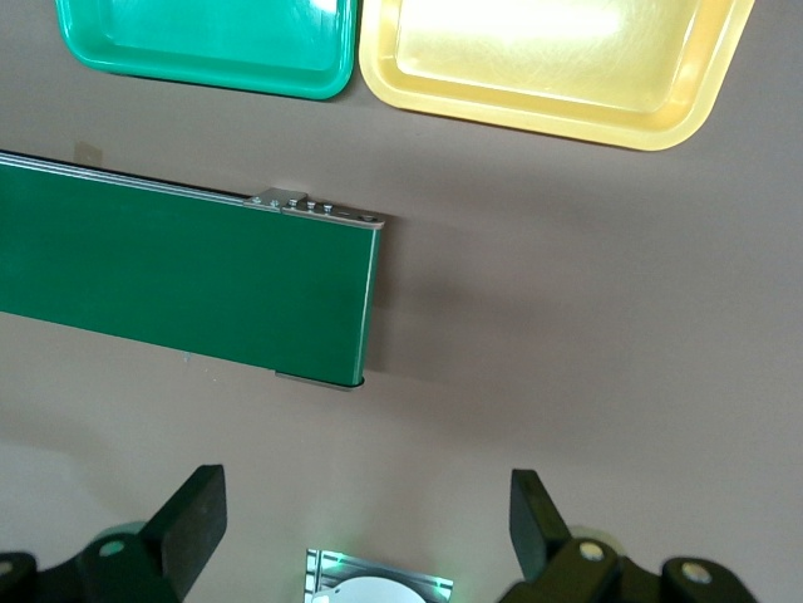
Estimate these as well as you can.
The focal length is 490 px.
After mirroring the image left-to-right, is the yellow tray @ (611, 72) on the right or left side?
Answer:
left
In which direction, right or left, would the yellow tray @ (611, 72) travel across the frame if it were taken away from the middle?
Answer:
right
